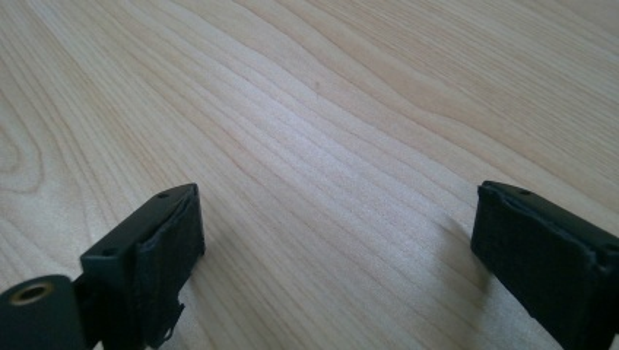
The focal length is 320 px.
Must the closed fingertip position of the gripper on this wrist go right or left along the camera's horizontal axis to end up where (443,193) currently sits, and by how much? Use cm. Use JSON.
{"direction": "right", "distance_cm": 3.8}

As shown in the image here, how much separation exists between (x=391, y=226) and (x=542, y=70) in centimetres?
10.3

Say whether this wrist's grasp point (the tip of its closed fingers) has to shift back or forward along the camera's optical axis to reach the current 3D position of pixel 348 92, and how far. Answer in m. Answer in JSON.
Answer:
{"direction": "forward", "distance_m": 0.018}

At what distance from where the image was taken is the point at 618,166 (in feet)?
0.376

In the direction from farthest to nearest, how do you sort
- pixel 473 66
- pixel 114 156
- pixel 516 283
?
pixel 473 66 > pixel 114 156 > pixel 516 283

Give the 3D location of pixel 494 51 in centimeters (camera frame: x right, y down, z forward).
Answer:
(8.4, -5.6, 14.3)

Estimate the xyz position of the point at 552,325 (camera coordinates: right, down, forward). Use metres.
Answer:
(0.050, 0.031, 0.065)

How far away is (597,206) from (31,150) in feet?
0.664

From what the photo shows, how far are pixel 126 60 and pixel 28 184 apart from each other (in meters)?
0.063

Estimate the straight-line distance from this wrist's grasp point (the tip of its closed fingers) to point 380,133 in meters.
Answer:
0.030

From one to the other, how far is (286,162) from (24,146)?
0.323ft

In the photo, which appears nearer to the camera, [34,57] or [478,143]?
[478,143]

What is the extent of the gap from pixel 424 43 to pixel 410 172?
2.75 inches

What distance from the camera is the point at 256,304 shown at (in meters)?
0.093

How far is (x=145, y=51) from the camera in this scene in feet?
0.464

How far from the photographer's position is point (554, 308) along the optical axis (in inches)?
2.54

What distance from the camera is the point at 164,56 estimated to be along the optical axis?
14.0 cm

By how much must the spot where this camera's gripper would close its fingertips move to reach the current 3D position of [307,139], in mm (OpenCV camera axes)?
(-9, -20, 7)

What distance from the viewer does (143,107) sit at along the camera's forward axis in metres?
0.126

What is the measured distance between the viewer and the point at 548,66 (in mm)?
138

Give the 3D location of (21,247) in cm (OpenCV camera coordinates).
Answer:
(-9.1, 2.3, 10.0)

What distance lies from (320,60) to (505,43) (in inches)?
3.41

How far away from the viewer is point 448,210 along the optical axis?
0.349 feet

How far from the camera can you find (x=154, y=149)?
11.7 cm

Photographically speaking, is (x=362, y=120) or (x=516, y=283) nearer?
(x=516, y=283)

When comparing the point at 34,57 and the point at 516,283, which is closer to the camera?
the point at 516,283

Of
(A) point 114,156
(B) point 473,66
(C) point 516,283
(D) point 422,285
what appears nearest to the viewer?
(C) point 516,283
